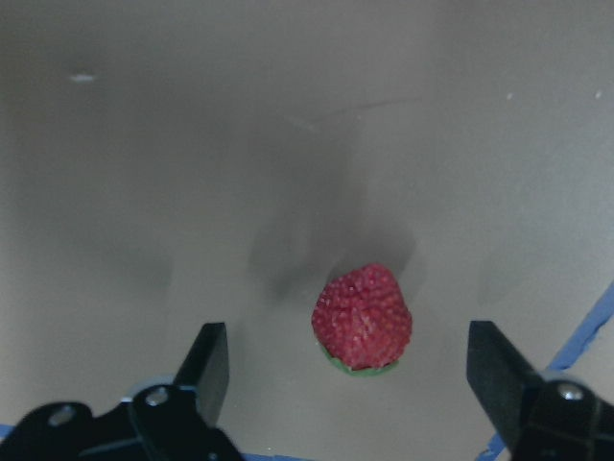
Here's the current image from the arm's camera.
Pixel x=185, y=156 and pixel x=192, y=105: distance? (in m) -> 0.016 metres
In terms of depth, which comes first from the camera: pixel x=596, y=221 or pixel x=192, y=105? -> pixel x=192, y=105
How far back from the lens is pixel x=123, y=410? (in m) -> 0.105 metres
